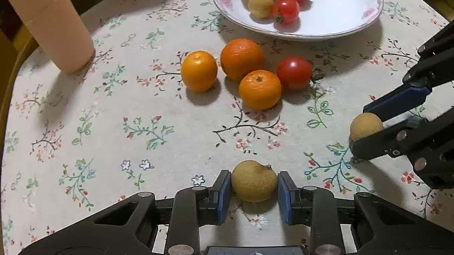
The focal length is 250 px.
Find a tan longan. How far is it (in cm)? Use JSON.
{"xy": [253, 180], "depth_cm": 14.6}
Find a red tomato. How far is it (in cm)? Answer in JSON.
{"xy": [293, 72], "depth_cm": 18.9}
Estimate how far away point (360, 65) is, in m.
0.214
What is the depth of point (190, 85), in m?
0.197
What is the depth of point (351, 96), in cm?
20.0
